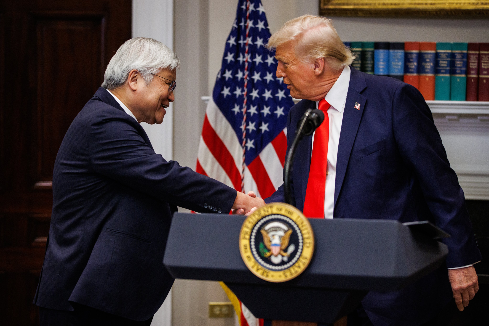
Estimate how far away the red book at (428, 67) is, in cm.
540.6
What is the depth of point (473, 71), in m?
5.402
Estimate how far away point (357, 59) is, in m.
5.402
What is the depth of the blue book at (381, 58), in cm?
539.5
